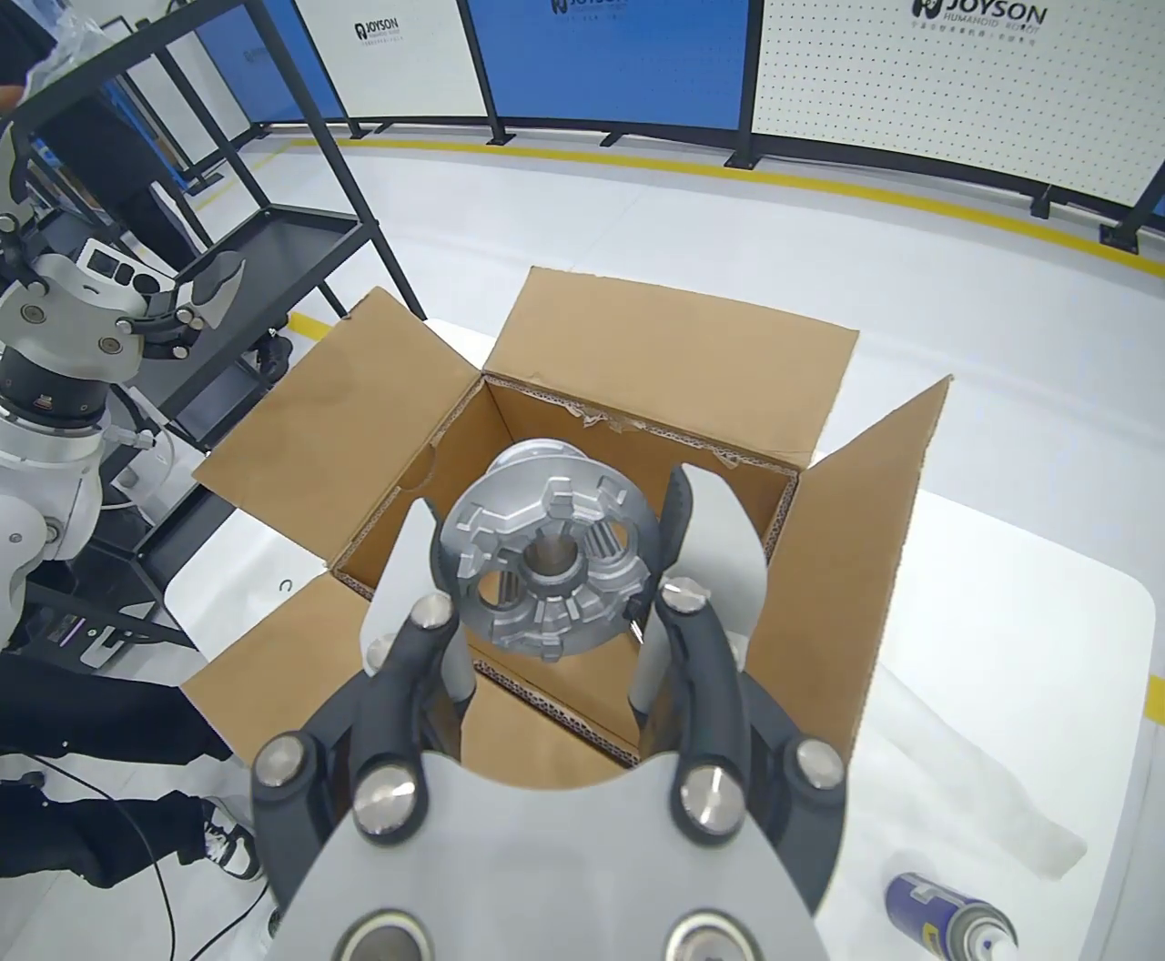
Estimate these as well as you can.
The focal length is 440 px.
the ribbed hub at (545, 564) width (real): 4.8 centimeters
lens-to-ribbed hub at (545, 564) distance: 10.9 centimeters
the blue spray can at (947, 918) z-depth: 24.2 centimeters
